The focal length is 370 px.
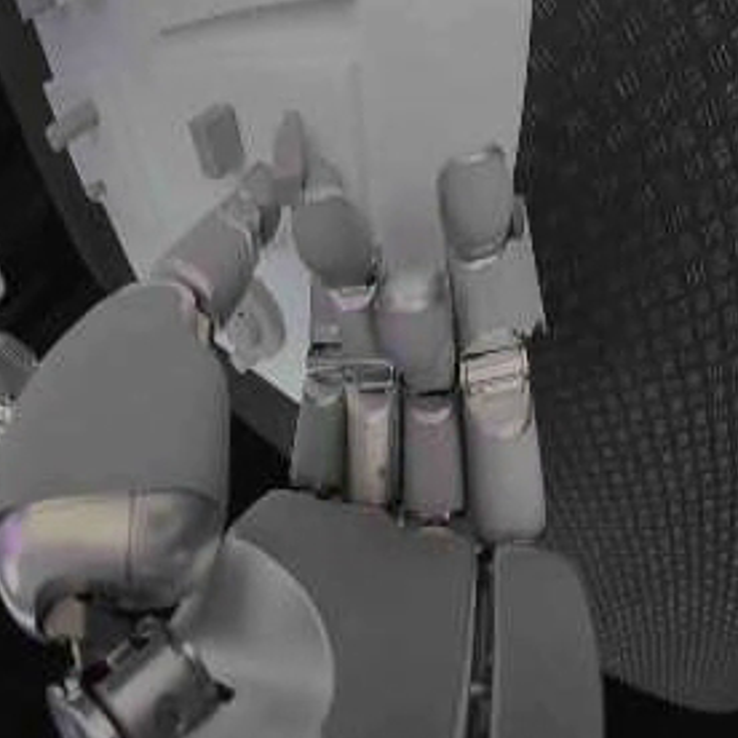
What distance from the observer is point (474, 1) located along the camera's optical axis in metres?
0.076

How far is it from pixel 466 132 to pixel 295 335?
158 millimetres

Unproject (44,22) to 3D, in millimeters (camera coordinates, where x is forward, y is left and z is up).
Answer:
(160, 257, 222)

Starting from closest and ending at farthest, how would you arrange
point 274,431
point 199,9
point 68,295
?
point 199,9
point 274,431
point 68,295

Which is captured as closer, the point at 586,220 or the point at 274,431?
the point at 586,220

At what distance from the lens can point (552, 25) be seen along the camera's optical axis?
0.076m

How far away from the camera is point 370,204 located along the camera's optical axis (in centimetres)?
13.6

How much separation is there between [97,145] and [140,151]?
6.6cm

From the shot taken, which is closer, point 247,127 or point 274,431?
point 247,127

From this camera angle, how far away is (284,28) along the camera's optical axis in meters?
0.103

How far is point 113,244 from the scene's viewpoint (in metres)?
0.381

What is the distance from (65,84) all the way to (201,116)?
194mm

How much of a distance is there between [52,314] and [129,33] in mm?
1381

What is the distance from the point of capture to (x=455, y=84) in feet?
0.307

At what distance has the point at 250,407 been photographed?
42.9cm

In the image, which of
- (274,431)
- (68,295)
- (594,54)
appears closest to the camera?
(594,54)

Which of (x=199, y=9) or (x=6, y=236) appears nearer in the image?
(x=199, y=9)

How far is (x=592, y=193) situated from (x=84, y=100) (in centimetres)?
29.5

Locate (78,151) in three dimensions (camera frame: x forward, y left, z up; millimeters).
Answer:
(230, 252, 149)

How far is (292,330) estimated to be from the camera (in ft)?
0.752

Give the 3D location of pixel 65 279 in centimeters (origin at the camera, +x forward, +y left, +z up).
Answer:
(102.7, 110.6, 22.9)

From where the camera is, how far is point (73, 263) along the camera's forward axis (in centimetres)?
101.0

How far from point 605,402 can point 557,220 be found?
70 mm
